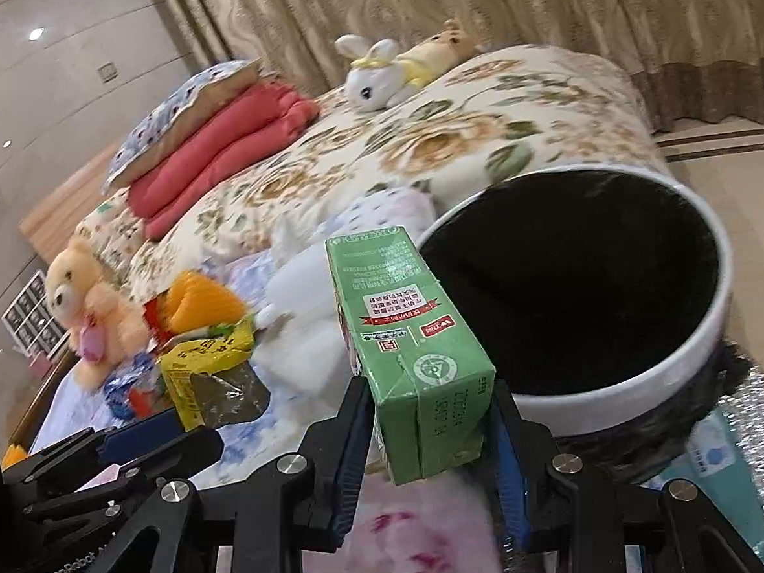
The depth at the teddy bear at column 87, row 307 is 43.1 centimetres.
The green carton at column 410, row 352 is approximately 3.1 centimetres in width.
Measured from the camera, the farther of the green carton at column 410, row 352 and the yellow packet at column 208, row 365 is the yellow packet.
